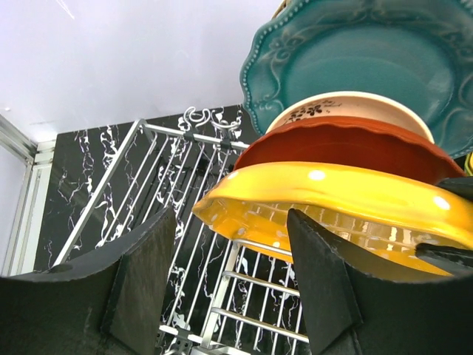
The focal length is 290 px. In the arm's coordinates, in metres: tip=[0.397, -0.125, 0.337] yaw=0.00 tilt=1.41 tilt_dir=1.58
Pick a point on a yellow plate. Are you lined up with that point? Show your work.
Yellow plate: pixel (386, 214)
Where the gripper would land if lowered vertically: (245, 306)
Gap right in the image ≈ 0.061 m
Gap up in the image ≈ -0.015 m, after correcting for the viewing angle (in raw pixels, the point is above the landing spot)
Image right, in the arm's axes = (cos(yaw), sin(yaw)) = (cos(0.00), sin(0.00)) = (1.000, 0.000)
Image up, in the arm's axes = (-sin(yaw), cos(yaw)) = (0.000, 1.000)
Move = gap right × image right + gap up × image up = 0.061 × (1.000, 0.000) + (-0.015) × (0.000, 1.000) = (0.061, -0.015) m
Target = tip + move = (0.397, -0.125) + (0.061, -0.015) = (0.458, -0.140) m
Length of the move = √(0.061² + (-0.015)²) = 0.063 m
Lined up (within 0.02 m)? 0.063 ≥ 0.02, so no
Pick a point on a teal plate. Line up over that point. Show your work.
Teal plate: pixel (404, 51)
Where the gripper would land if lowered vertically: (245, 306)
Gap right in the image ≈ 0.122 m
Gap up in the image ≈ 0.124 m
Image right, in the arm's axes = (cos(yaw), sin(yaw)) = (cos(0.00), sin(0.00)) = (1.000, 0.000)
Image up, in the arm's axes = (-sin(yaw), cos(yaw)) = (0.000, 1.000)
Move = gap right × image right + gap up × image up = 0.122 × (1.000, 0.000) + 0.124 × (0.000, 1.000) = (0.122, 0.124) m
Target = tip + move = (0.397, -0.125) + (0.122, 0.124) = (0.519, -0.001) m
Length of the move = √(0.122² + 0.124²) = 0.174 m
Lined up already (within 0.02 m)? 0.174 ≥ 0.02, so no
